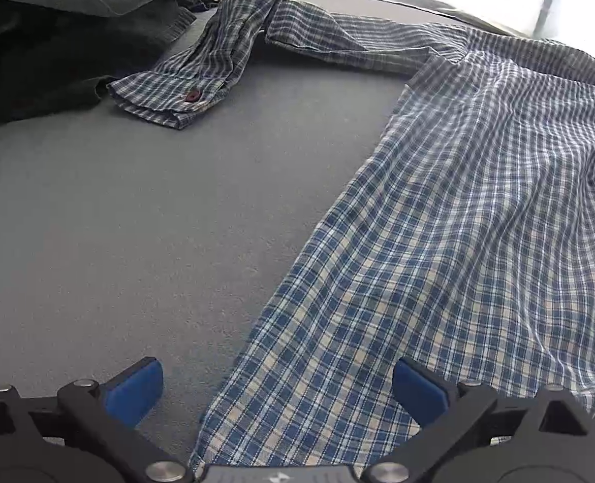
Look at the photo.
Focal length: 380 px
The z-distance from the camera to the point at column 554, row 282 is 197 mm.
The point at column 320, row 461 has a depth from the camera of 134 mm.
Comparing the point at column 306, row 42 with the point at column 123, row 393, the object at greater depth is the point at column 306, row 42.
In camera coordinates, the point at column 171, row 104 has a depth of 283 mm.
Measured point to point, the point at column 123, row 393 and the point at column 320, row 461 are 82 mm apart.
